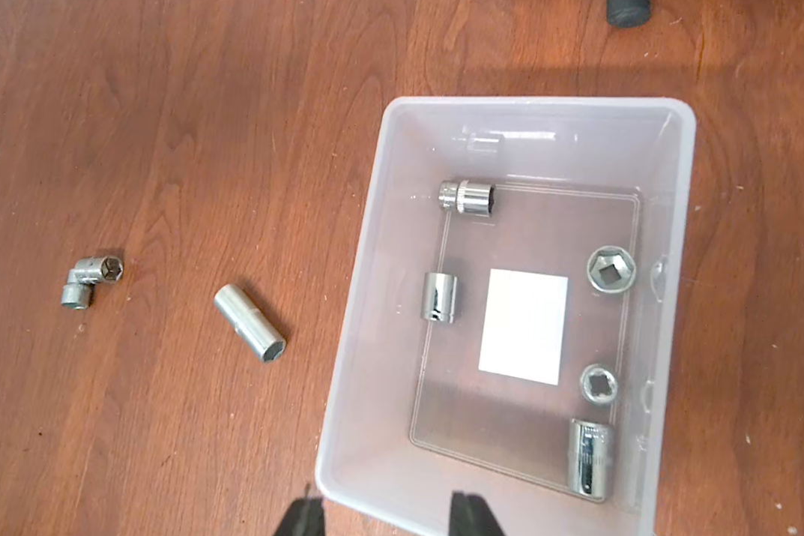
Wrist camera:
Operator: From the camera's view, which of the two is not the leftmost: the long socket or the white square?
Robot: The white square
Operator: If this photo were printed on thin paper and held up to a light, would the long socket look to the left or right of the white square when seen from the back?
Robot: Right
